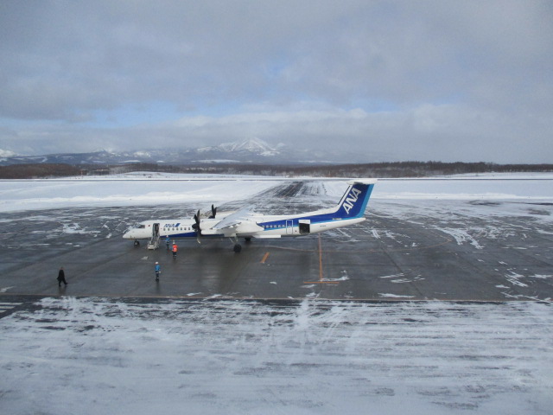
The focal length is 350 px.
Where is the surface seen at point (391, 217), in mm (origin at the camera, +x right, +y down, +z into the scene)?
(14593, 1257, 44094)

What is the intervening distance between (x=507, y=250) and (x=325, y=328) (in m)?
20.6

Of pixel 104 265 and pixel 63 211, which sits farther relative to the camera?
pixel 63 211

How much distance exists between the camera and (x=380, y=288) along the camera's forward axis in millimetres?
18844

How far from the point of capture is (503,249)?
2731 cm

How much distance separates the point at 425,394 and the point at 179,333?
29.5 ft

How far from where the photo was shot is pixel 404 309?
16.0m

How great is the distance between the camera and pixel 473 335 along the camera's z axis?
13.4 meters

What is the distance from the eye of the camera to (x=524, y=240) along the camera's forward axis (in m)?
30.3

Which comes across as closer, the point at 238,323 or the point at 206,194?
the point at 238,323

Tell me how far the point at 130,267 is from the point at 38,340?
401 inches

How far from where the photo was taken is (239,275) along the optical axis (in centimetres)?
2144

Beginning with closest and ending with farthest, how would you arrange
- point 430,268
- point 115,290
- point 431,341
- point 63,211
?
point 431,341
point 115,290
point 430,268
point 63,211

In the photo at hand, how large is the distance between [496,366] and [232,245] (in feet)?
71.9

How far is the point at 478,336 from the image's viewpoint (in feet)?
43.7

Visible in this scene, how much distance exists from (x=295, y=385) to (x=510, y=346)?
818cm

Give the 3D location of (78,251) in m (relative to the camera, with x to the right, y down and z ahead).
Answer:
(-15.85, 3.49, 27.86)

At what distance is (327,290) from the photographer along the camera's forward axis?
18500mm

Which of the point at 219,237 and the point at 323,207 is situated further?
the point at 323,207

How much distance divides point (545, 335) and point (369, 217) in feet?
101

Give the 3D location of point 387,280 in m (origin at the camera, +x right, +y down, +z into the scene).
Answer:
(6.42, 4.22, 20.14)

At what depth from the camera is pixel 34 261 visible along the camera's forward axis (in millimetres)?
24859

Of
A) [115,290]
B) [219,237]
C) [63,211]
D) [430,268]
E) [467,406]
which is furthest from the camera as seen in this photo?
[63,211]
